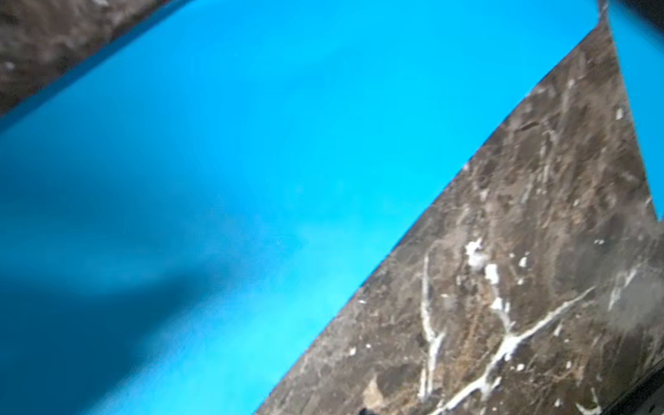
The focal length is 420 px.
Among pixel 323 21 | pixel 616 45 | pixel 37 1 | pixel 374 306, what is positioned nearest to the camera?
pixel 37 1

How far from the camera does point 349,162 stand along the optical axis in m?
0.15

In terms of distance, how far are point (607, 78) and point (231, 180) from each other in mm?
242

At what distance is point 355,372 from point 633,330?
0.32 m

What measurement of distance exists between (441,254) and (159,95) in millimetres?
138

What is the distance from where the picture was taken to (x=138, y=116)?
10.3cm

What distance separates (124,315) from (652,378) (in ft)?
1.64

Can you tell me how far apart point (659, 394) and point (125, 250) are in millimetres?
505

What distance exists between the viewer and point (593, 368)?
1.107 feet

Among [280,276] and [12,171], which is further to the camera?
[280,276]

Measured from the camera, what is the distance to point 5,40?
0.08 meters

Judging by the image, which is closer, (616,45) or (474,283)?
(474,283)

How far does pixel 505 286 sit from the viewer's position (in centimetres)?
23.4

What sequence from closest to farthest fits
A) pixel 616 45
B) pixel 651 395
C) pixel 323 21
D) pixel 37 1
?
1. pixel 37 1
2. pixel 323 21
3. pixel 616 45
4. pixel 651 395

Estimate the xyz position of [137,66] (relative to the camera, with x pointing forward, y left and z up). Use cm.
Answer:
(10.0, 5.0, 3.3)

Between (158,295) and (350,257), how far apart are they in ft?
0.23

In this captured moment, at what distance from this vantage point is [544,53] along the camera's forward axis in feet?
0.70

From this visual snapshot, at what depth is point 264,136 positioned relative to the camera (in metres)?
0.12

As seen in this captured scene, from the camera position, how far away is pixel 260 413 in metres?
0.15

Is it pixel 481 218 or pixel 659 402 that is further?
pixel 659 402

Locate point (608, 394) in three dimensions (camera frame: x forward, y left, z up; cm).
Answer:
(37.1, -22.6, -14.5)

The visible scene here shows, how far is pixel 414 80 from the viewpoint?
0.517 ft

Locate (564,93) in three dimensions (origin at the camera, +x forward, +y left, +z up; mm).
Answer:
(232, -122, 57)
